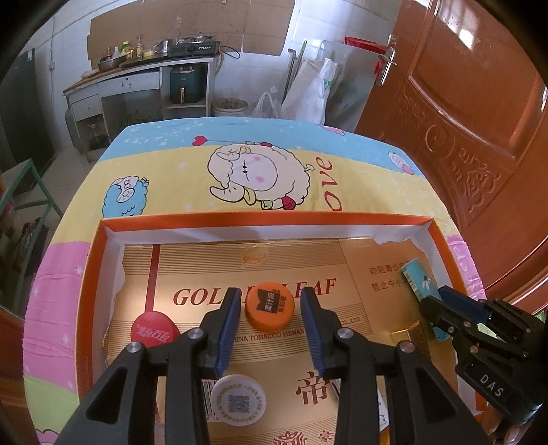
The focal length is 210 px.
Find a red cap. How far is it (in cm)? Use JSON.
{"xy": [151, 328], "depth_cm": 9.5}
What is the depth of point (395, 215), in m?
0.161
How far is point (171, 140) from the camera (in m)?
0.230
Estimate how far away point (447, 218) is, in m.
0.245
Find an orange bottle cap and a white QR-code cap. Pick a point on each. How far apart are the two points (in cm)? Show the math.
Orange bottle cap: at (269, 303), depth ~ 11.8 cm
White QR-code cap: at (238, 399), depth ~ 8.3 cm
Gap in the image plane ~ 4.6 cm
Depth gap = 11.8 - 8.3 = 3.5 cm
Straight-line distance = sqrt(gap in the image plane**2 + depth gap**2) = sqrt(4.6**2 + 3.5**2) = 5.8 cm
